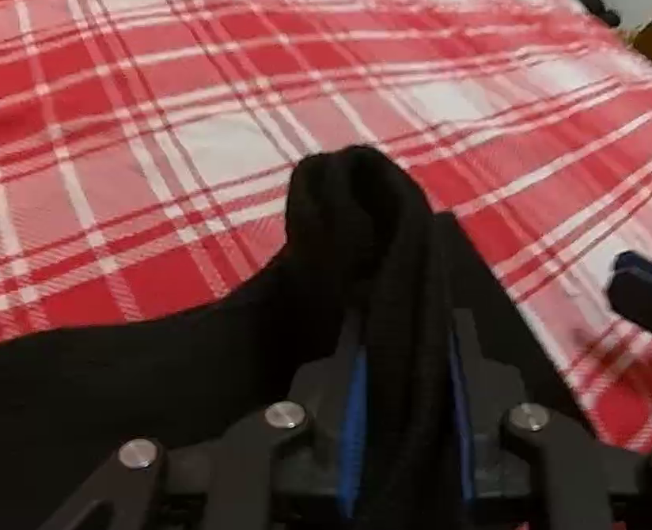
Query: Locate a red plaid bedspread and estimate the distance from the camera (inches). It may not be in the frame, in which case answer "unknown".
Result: (146, 18), 11.1 inches
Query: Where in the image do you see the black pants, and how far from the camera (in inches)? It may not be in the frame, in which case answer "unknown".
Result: (27, 406), 5.8 inches
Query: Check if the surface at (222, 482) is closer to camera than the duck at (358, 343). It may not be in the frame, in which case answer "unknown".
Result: unknown
